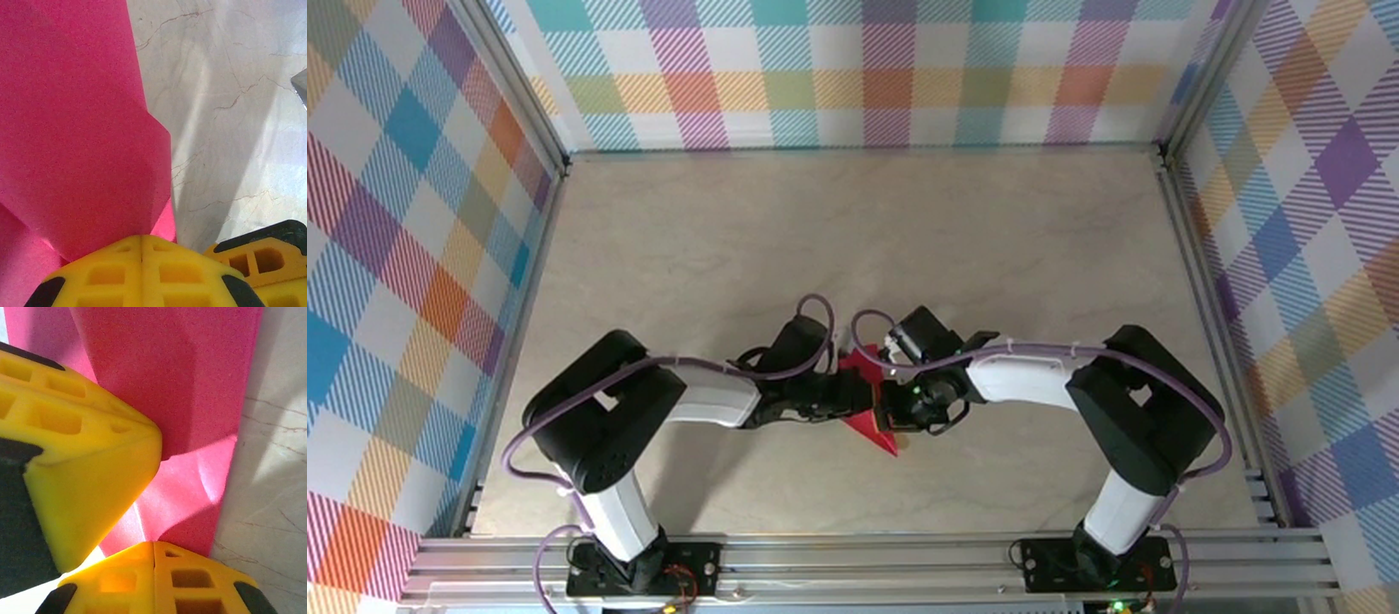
Looking at this photo, what's the depth of the creased magenta-pink paper sheet at pixel (34,128) in centimetres?
Estimated at 6.0 cm.

From where the camera stands, is the spot at (133,102) or the spot at (199,248) closer?
The spot at (133,102) is closer.

What depth does the camera see the spot at (47,89) at in centimetres?
About 6.1 cm.

Tell me if the spot at (286,25) is beyond 30 cm from the camera.
nope

What is the depth value of the spot at (283,296) in centimetres?
Estimated at 8.4 cm.

